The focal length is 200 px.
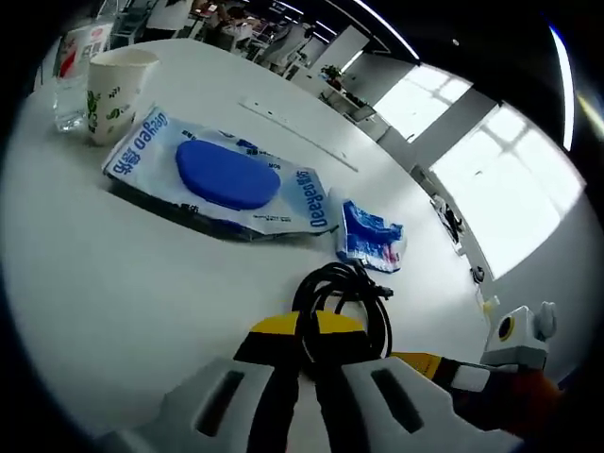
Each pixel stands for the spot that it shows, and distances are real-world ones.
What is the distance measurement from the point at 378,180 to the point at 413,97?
376.6cm

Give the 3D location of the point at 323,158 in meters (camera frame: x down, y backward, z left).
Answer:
(-0.123, -0.352, -0.027)

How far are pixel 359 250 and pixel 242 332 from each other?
165 mm

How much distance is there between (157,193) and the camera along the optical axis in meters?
0.110

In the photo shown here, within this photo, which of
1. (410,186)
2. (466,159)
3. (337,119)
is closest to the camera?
(337,119)

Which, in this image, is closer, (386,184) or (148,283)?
(148,283)

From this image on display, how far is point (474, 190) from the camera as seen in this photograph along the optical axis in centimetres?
177.3

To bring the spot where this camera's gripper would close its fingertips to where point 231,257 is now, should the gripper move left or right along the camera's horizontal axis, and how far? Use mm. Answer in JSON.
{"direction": "left", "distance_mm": 53}

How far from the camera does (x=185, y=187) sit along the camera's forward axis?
0.435ft

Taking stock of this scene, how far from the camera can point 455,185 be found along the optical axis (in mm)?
2005

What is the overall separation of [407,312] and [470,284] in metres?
0.923

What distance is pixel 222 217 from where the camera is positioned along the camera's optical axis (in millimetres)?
135

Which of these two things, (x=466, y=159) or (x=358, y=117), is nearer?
(x=466, y=159)

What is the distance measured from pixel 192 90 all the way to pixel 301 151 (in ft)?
0.730

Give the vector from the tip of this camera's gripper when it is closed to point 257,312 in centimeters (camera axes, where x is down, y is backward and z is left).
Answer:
(0.9, 0.1, 3.2)

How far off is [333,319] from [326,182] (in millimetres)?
231

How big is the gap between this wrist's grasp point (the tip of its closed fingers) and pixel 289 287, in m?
0.030

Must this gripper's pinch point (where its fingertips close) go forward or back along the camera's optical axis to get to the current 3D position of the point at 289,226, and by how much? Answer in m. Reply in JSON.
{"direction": "forward", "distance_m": 0.046}

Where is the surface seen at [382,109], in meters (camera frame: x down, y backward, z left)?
(-2.407, -3.470, -1.557)

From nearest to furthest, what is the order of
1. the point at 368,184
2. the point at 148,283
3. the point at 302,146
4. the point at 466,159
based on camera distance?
the point at 148,283
the point at 302,146
the point at 368,184
the point at 466,159

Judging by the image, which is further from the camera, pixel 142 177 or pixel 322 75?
pixel 322 75

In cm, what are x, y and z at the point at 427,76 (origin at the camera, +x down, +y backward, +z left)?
(-294.7, -259.3, -238.4)

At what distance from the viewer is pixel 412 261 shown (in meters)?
0.345

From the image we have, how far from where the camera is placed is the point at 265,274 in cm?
14.6

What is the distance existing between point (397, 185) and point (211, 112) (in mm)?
621

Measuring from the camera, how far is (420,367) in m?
0.107

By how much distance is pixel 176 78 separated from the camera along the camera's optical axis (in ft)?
0.732
